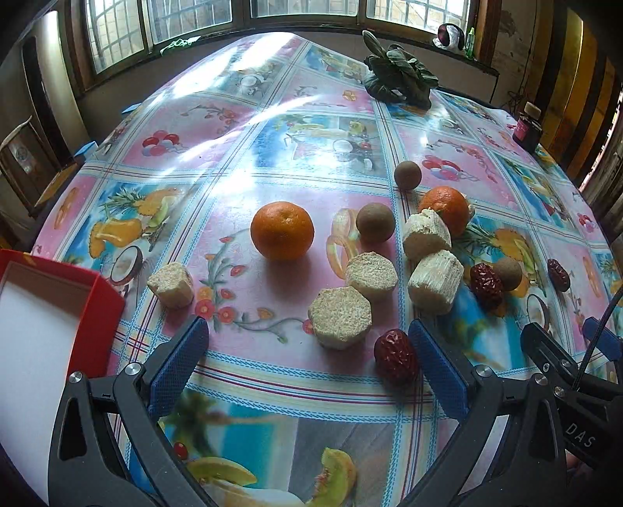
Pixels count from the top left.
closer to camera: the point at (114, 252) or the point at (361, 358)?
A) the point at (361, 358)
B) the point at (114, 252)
A
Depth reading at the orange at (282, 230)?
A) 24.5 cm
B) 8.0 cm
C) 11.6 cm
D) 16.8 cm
C
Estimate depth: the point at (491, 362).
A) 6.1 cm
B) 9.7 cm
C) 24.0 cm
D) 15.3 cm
B
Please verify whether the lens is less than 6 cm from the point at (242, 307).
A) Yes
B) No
B
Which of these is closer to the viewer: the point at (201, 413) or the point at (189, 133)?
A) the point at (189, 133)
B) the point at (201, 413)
B
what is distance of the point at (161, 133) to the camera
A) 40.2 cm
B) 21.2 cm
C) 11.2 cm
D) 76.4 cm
B
